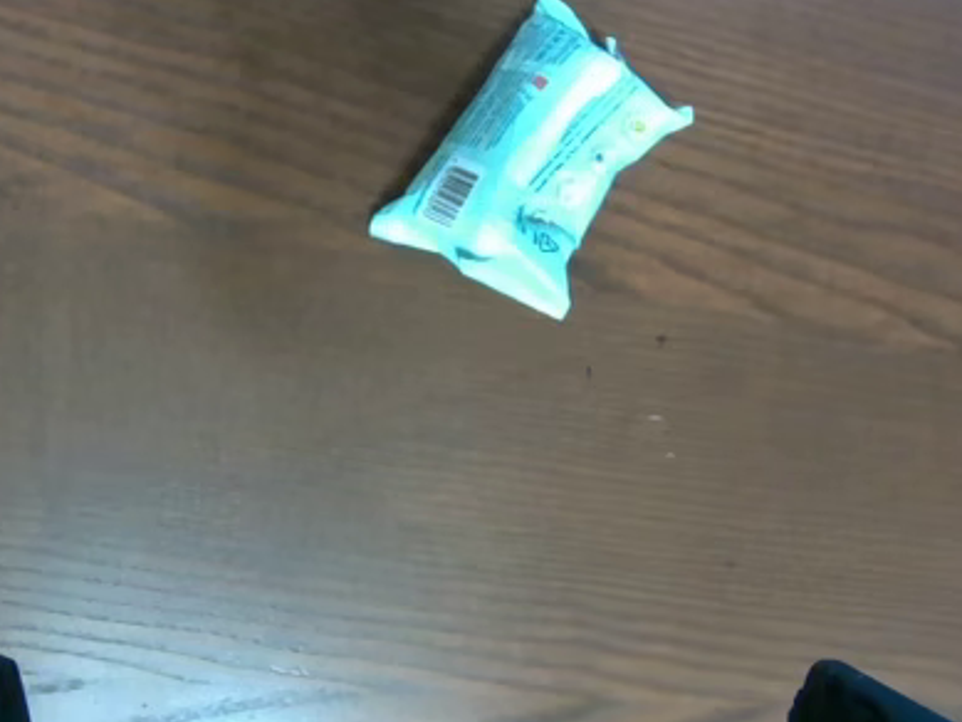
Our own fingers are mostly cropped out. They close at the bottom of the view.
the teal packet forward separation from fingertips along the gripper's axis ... 0.268 meters
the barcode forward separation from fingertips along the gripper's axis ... 0.247 meters
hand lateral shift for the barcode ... 0.022 meters right
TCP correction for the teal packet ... 0.064 meters right / 0.039 meters up
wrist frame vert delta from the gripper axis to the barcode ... 0.020 meters up
